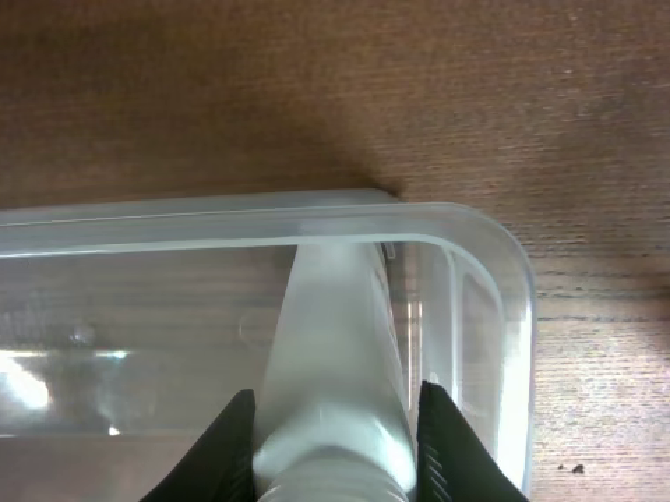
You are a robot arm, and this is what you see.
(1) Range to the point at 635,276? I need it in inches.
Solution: 7.5 in from the camera.
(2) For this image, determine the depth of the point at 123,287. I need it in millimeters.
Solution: Approximately 198 mm.
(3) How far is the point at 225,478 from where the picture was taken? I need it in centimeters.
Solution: That's 6.5 cm.
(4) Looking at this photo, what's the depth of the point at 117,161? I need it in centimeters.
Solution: Around 18.3 cm.
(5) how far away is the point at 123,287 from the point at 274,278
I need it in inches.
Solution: Approximately 2.7 in.
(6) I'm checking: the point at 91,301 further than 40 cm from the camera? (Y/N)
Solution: N
